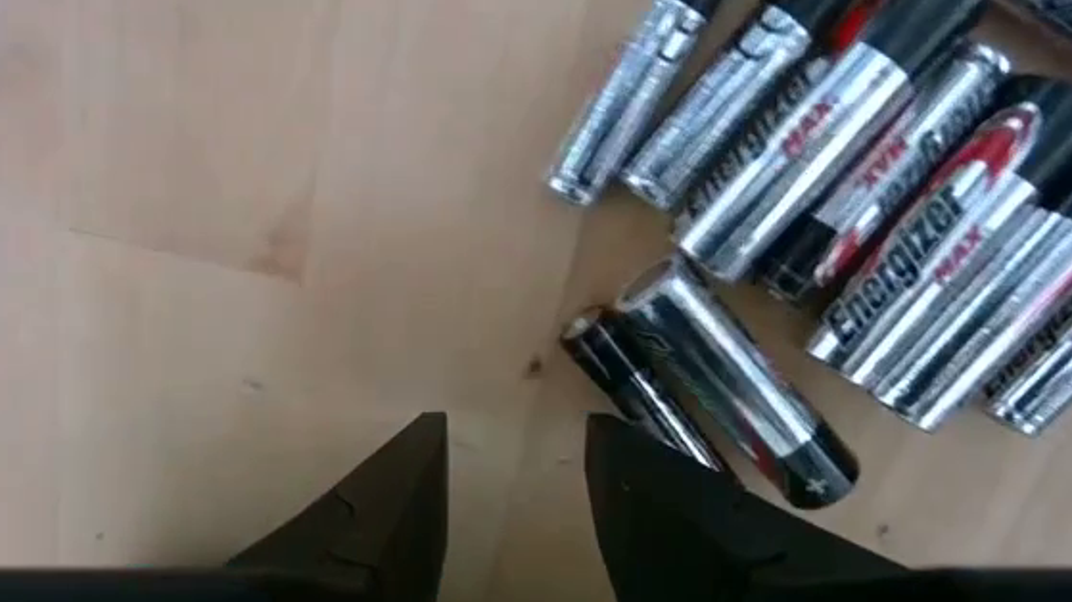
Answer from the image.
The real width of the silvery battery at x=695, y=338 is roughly 1.2 centimetres.
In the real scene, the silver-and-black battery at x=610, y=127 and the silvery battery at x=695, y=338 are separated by 3.5 centimetres, point to point.
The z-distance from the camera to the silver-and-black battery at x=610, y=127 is 9.3 centimetres.
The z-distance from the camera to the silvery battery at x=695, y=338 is 9.8 centimetres.
